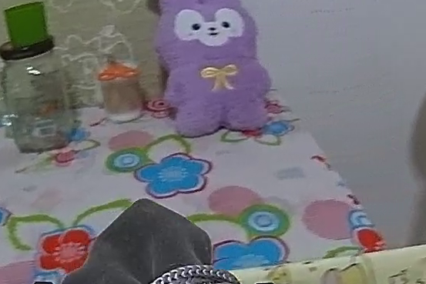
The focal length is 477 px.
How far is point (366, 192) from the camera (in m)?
0.840
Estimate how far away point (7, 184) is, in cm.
54.2
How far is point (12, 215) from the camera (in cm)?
48.4
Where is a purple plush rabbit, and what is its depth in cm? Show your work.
Position in the image: (215, 63)
Edges: (158, 61), (258, 47)
Size in pixels = √((258 - 158)² + (61 - 47)²) = 101 px
Actual size ≈ 13.3 cm
Depth = focal length × actual size / size in pixels = 477 × 13.3 / 101 = 62.8 cm
